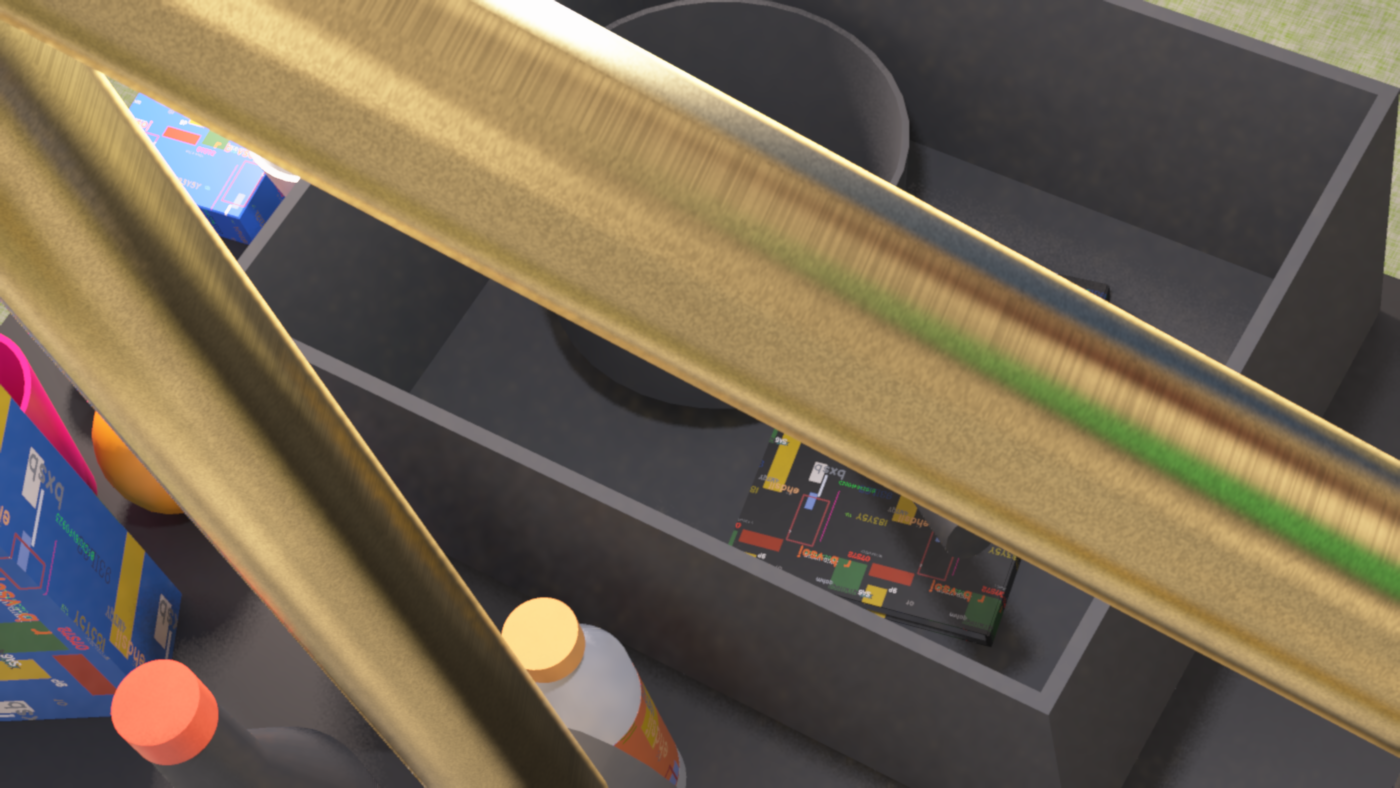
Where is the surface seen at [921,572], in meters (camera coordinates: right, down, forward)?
(0.098, 0.079, 1.088)

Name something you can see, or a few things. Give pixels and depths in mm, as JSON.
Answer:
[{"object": "bottle", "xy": [592, 683], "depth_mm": 963}]

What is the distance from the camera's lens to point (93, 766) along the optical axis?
113.6 cm

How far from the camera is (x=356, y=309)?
3.714 feet

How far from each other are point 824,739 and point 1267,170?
1.024ft

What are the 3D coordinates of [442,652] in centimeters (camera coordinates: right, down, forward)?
(-7.4, 7.4, 70.6)

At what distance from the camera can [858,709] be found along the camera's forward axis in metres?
1.002

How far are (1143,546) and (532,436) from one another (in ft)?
2.504

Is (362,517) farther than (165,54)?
Yes

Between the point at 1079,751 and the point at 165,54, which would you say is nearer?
the point at 165,54

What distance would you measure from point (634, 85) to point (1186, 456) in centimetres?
11.4

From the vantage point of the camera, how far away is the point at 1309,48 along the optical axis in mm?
2351

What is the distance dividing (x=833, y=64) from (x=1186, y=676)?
1.061 feet

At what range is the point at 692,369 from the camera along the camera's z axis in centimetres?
42.9

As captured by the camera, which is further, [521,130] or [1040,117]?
[1040,117]

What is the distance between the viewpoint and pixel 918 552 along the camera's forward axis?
1093 millimetres

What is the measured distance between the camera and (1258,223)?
3.640 ft

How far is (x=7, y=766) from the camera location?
1.145 metres
